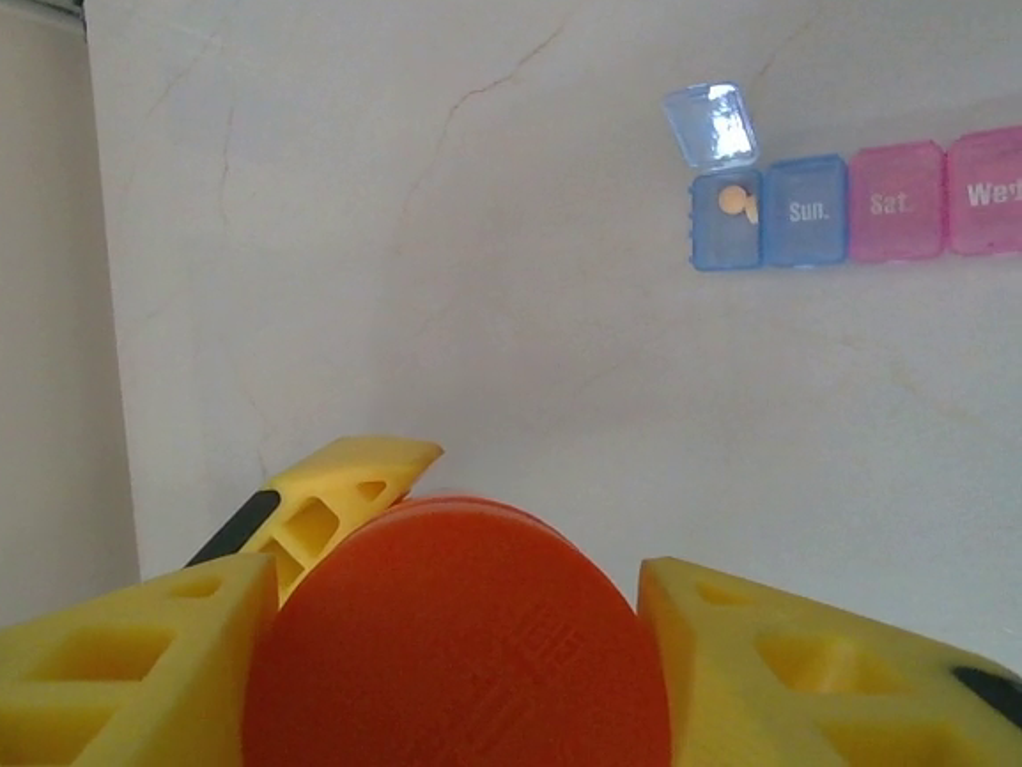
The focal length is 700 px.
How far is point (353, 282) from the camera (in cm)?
43.0
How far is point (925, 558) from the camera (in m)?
0.250
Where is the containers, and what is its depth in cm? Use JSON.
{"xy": [854, 201], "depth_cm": 24.2}
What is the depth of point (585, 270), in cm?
33.2
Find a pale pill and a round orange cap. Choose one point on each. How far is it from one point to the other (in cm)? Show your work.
Pale pill: pixel (739, 201), depth ≈ 26.7 cm
Round orange cap: pixel (456, 643), depth ≈ 8.4 cm
Offset in the image plane ≈ 14.3 cm
Depth offset = 26.7 - 8.4 = 18.3 cm
Distance = √(offset in the image plane² + depth offset²) = √(14.3² + 18.3²) = 23.2 cm
